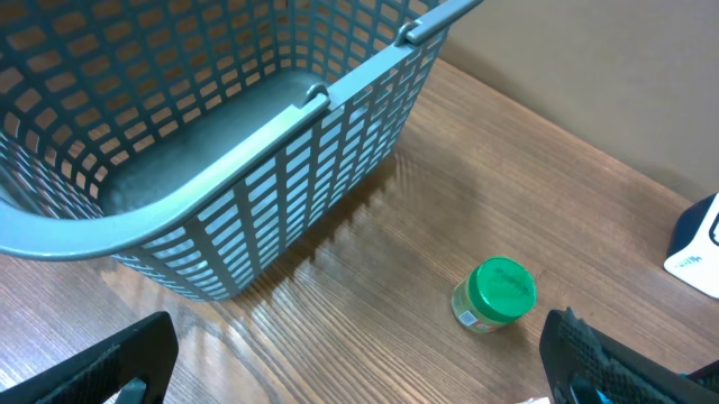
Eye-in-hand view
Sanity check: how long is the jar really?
That's around 0.098 meters.
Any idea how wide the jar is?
0.062 meters wide.
